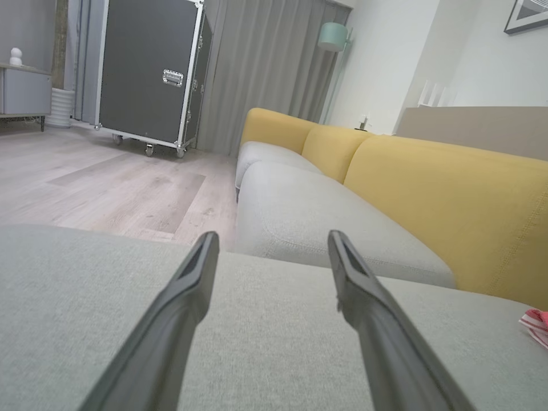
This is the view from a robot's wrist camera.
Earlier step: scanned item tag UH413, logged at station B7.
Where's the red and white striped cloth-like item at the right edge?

It's lying on the grey sofa seat.

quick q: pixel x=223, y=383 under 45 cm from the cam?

yes

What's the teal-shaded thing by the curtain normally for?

It's a lamp, used to light the room.

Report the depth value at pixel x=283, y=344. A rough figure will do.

26 cm

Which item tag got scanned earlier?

UH413

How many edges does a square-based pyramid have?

Eight edges

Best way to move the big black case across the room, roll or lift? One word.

Roll

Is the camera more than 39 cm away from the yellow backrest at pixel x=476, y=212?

yes

